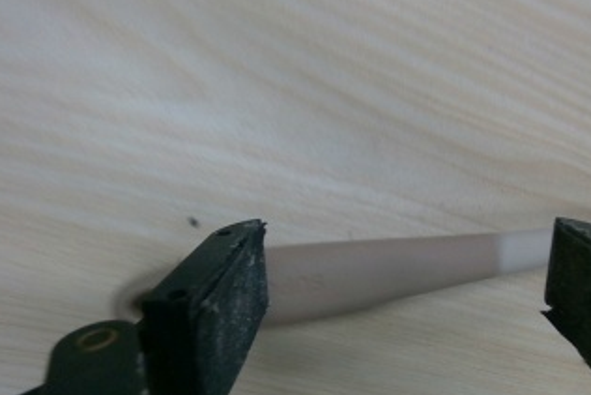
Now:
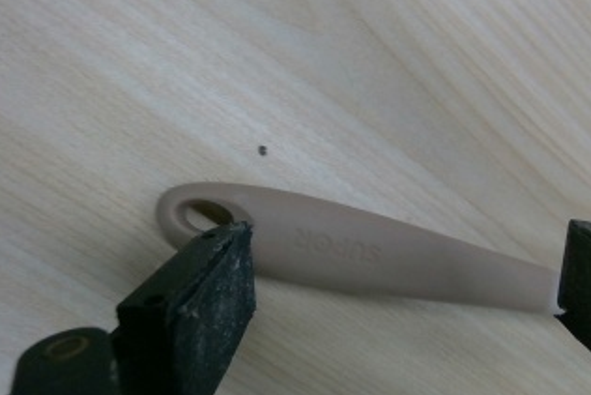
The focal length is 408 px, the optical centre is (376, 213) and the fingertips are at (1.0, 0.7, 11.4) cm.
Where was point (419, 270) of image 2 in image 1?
[373, 277]
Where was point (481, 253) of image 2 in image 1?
[437, 242]
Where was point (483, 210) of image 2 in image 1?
[419, 200]
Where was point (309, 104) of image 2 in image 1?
[222, 164]
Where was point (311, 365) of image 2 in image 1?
[304, 393]
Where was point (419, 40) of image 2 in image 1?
[306, 67]
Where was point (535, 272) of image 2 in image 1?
[494, 241]
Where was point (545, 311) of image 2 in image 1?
[510, 271]
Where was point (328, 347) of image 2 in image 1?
[314, 372]
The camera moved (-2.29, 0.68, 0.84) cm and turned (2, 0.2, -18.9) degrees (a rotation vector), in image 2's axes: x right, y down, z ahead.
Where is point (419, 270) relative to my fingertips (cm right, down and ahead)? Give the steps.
Match in image 1: (373, 277)
Lens distortion: small
With the camera's turn undone = (373, 277) rotated by (-2, -0.2, 18.9) degrees = (349, 287)
Parallax in x = 349 - 419 = -70 px
Pixels from centre = 349 - 376 = -27 px
Depth = (focal length * move right - pixels from centre * move ahead) / parallax = (408 * (-2.29) - (-27) * 0.84) / (-70) = (-934.32 - (-22.68)) / (-70) = -911.64 / (-70) = 13.0 cm
Right of the camera = (x - centre x) * depth / focal length = (419 - 376) * 13.0 / 408 = 1.4 cm
Down from the camera = (y - centre y) * depth / focal length = (270 - 213) * 13.0 / 408 = 1.8 cm
Offset = (right, down, depth) - fingertips = (1.4, 1.8, 13.0) - (1.0, 0.7, 11.4) = (0.4, 1.1, 1.6) cm
Is that point where the fingertips would close? maybe
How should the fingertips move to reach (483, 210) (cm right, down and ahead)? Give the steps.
Match in image 1: (419, 200)
Lens distortion: small
With the camera's turn undone = (419, 200) rotated by (-2, -0.2, 18.9) degrees = (417, 228)
Parallax in x = 417 - 483 = -66 px
Pixels from centre = 417 - 376 = 41 px
Depth = (focal length * move right - pixels from centre * move ahead) / parallax = (408 * (-2.29) - 41 * 0.84) / (-66) = (-934.32 - 34.44) / (-66) = -968.76 / (-66) = 14.7 cm
Right of the camera = (x - centre x) * depth / focal length = (483 - 376) * 14.7 / 408 = 3.9 cm
Down from the camera = (y - centre y) * depth / focal length = (210 - 213) * 14.7 / 408 = -0.1 cm
Offset = (right, down, depth) - fingertips = (3.9, -0.1, 14.7) - (1.0, 0.7, 11.4) = (2.9, -0.8, 3.3) cm
Is that point where the fingertips would close? no
